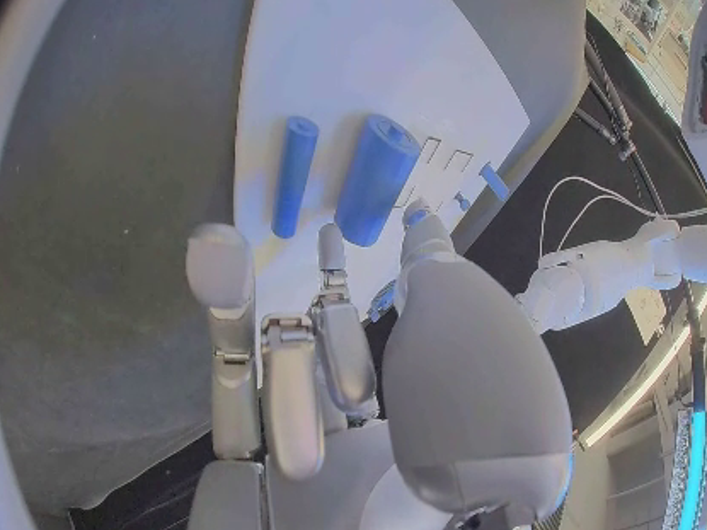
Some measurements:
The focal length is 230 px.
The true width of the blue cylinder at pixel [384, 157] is 2.9 centimetres.
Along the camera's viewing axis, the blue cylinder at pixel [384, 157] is 10.7 centimetres out.
